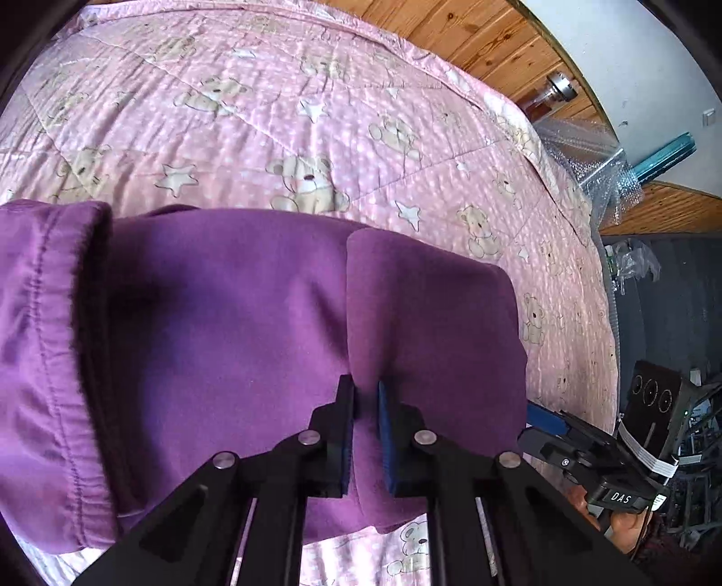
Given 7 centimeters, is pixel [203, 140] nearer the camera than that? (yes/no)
No.
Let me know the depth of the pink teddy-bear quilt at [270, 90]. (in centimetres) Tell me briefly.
17.3 centimeters from the camera.
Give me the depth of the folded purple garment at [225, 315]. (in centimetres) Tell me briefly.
Roughly 12.3 centimeters.
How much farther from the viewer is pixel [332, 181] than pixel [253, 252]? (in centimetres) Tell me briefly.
I'd say 5.5 centimeters.
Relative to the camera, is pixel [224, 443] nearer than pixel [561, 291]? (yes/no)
Yes.
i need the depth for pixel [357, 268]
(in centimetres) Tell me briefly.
It's roughly 13.3 centimeters from the lens.
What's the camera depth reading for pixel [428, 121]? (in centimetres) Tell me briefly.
Its depth is about 26.1 centimeters.
